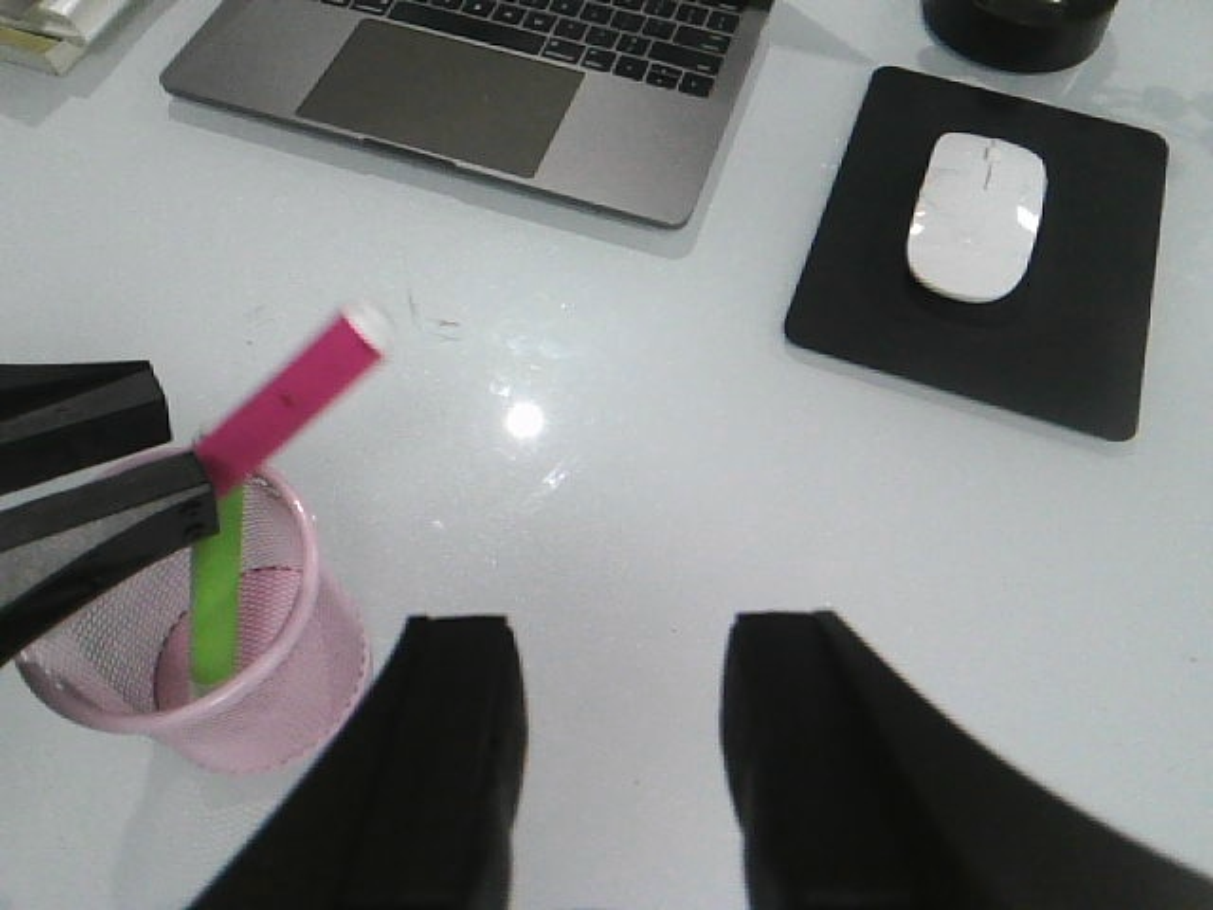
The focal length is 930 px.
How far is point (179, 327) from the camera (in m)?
0.446
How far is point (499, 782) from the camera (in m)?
0.091
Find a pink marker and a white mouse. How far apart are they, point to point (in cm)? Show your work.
Pink marker: at (355, 340), depth ≈ 20.8 cm
White mouse: at (978, 209), depth ≈ 45.6 cm
Difference in the image plane ≈ 25.4 cm
Depth difference = 45.6 - 20.8 = 24.8 cm
Straight-line distance = √(difference in the image plane² + depth difference²) = √(25.4² + 24.8²) = 35.5 cm
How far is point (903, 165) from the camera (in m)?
0.501
